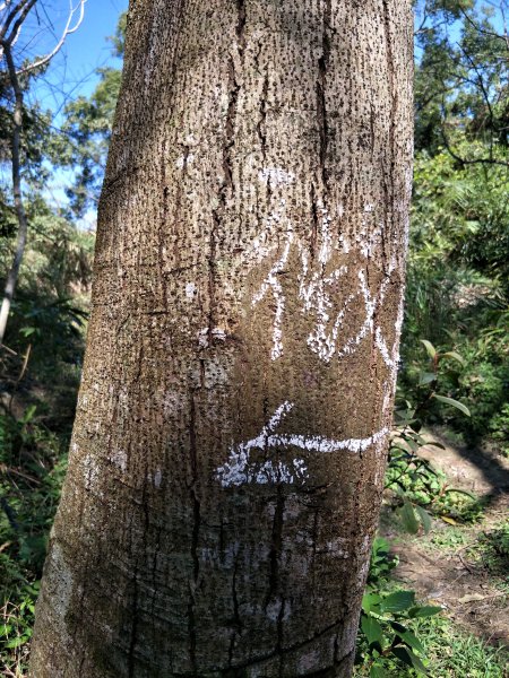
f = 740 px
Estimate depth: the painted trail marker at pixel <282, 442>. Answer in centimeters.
approximately 71.3cm
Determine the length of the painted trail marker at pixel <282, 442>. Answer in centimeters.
approximately 17.0cm
